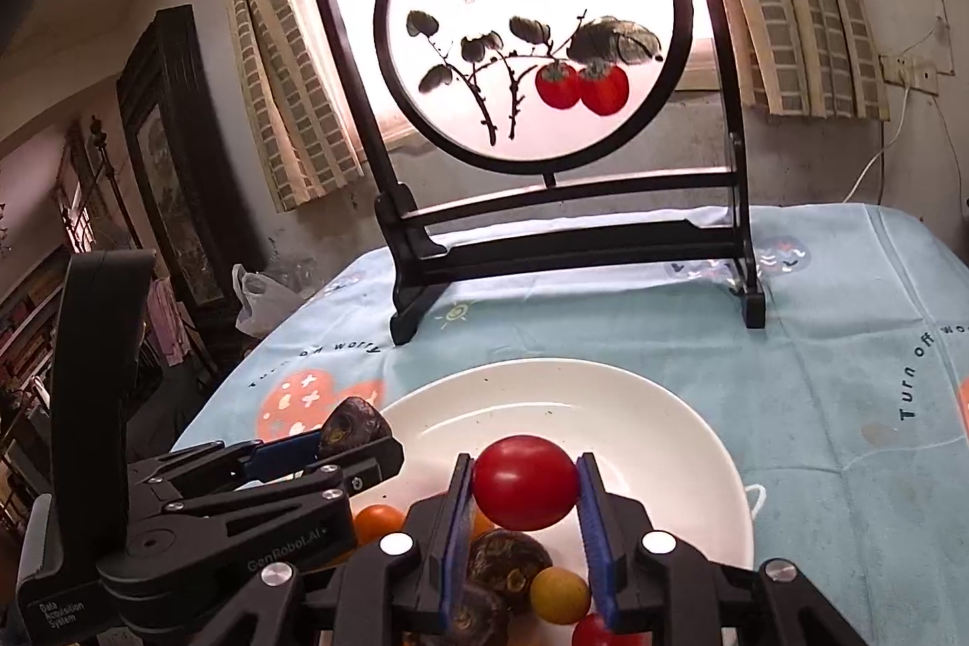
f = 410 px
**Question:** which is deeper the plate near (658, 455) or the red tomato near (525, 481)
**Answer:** the plate

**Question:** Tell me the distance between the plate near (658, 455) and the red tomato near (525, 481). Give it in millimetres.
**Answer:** 136mm

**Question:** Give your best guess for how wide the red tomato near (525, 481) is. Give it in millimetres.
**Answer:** 29mm

